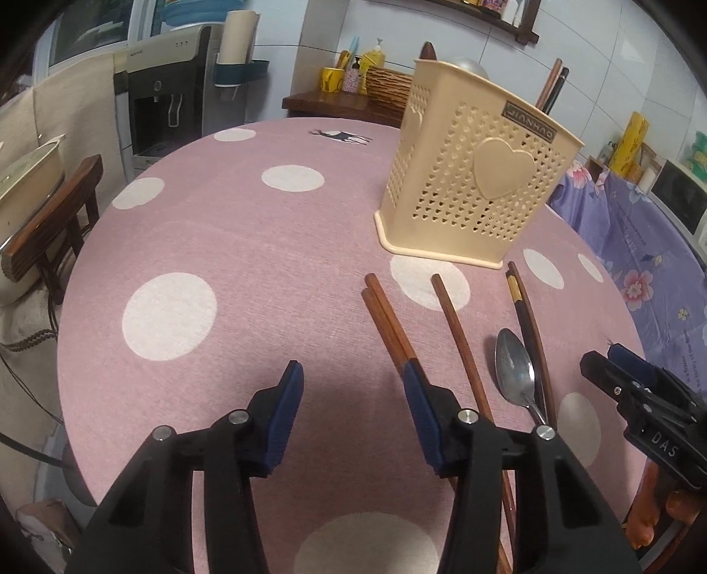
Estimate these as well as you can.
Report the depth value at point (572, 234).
The z-distance from the camera to point (572, 234) is 0.409 m.
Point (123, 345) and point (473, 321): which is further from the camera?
Between point (123, 345) and point (473, 321), the object deeper in the scene is point (473, 321).
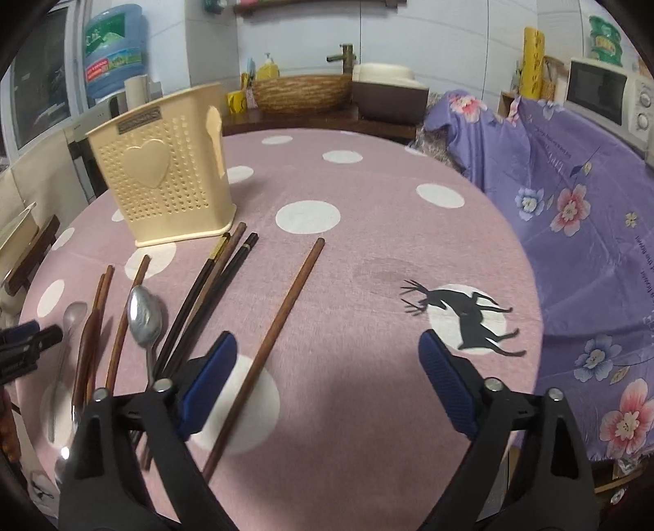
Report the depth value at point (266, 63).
The z-distance from the camera to point (266, 63) is 0.850 m.
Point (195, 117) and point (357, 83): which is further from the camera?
Between point (195, 117) and point (357, 83), the object deeper in the scene is point (357, 83).
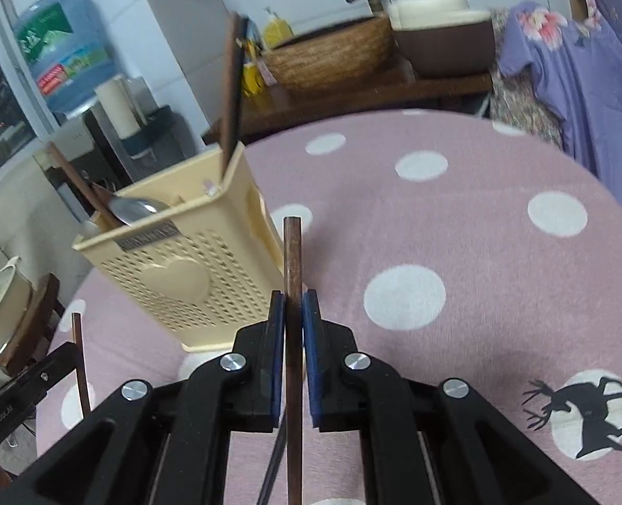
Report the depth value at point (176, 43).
The z-distance from the camera to point (176, 43) is 0.729 m.
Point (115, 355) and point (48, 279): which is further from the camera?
Between point (115, 355) and point (48, 279), the object deeper in the scene is point (48, 279).
